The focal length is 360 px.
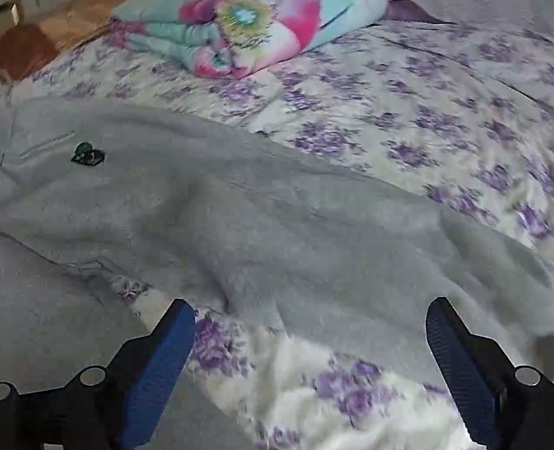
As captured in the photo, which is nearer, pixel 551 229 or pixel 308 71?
pixel 551 229

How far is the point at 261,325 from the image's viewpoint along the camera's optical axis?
248mm

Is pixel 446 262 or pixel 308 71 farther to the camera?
pixel 308 71

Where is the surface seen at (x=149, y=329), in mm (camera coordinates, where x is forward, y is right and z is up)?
(248, -95, -78)

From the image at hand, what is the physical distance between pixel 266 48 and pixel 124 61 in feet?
0.931

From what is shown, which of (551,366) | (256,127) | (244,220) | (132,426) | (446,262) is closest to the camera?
(132,426)

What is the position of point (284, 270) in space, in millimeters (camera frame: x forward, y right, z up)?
(278, 5, -35)

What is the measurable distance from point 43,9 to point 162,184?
66.04 inches

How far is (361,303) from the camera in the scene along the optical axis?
0.831 feet

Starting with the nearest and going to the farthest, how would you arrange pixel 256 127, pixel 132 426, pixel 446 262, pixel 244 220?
pixel 132 426 < pixel 446 262 < pixel 244 220 < pixel 256 127

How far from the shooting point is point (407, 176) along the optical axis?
1.145 ft

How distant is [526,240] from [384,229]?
14.7cm

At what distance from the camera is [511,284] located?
23.1 centimetres

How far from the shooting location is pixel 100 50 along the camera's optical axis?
0.609 meters

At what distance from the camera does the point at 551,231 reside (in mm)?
288

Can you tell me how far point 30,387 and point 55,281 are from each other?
95 mm

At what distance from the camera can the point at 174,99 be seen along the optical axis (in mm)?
448

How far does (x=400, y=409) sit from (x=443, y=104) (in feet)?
1.374

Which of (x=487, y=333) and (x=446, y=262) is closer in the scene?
(x=487, y=333)

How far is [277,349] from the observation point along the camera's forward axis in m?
0.234

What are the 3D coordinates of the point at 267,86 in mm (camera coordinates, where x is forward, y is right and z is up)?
(475, -16, 191)

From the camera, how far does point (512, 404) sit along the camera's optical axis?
0.197 feet

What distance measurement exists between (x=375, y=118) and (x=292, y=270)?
25.8cm
